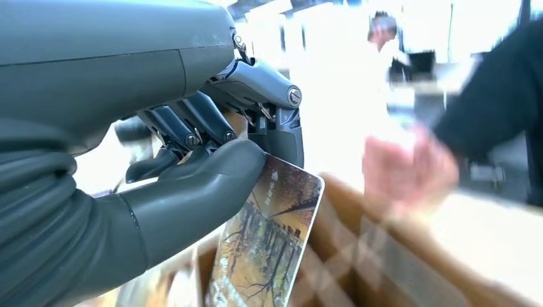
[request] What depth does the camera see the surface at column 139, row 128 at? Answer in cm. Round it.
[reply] Around 70 centimetres.
